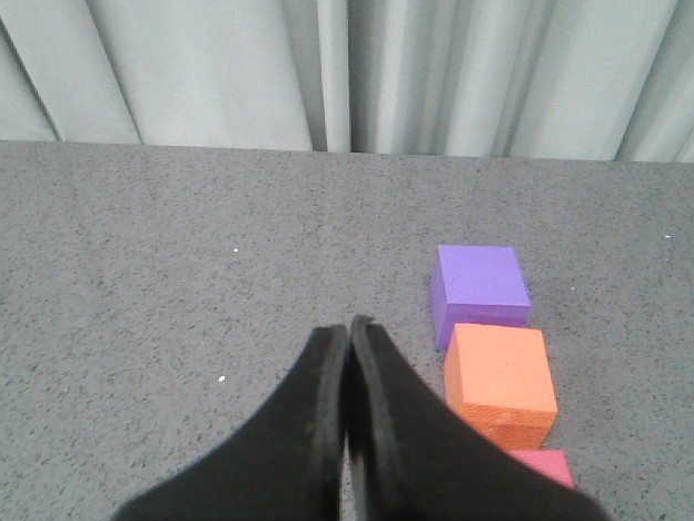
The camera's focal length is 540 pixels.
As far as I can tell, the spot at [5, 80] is fifty-seven centimetres from the camera.
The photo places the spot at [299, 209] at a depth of fifty-six centimetres.
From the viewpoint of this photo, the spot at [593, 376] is forty-three centimetres away.
